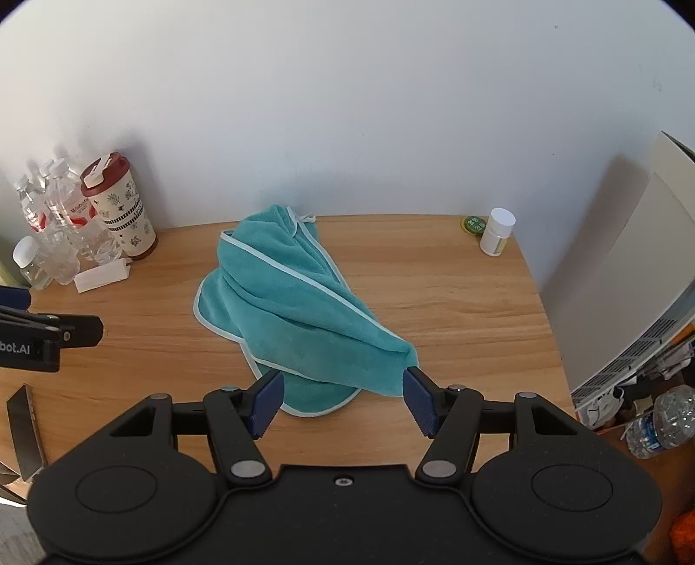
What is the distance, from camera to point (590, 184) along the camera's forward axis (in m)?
0.45

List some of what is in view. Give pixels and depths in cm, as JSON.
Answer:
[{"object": "white pill bottle", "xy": [498, 233], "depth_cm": 43.5}, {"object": "towel", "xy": [300, 317], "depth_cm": 39.2}]

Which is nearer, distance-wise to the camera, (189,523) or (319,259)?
(189,523)

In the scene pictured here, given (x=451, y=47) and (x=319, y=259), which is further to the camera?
(x=319, y=259)

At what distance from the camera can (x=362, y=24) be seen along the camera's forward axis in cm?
28.2

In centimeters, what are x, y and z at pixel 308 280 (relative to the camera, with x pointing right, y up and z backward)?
(-4.8, 2.4, -40.1)

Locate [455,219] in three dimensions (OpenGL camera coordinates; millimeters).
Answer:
(180, 134, -522)

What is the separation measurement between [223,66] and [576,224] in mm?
664

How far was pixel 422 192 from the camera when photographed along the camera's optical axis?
0.49 m

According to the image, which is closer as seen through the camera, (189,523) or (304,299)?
(189,523)

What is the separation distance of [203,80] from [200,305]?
0.31 meters

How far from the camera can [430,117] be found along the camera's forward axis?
38.9 cm

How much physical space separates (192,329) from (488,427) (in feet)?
1.35

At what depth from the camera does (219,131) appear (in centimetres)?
39.5

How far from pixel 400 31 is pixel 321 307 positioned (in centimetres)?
35.6

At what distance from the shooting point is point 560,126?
0.37 m

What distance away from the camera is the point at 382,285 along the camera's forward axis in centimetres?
44.6

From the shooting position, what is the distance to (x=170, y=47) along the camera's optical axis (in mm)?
277
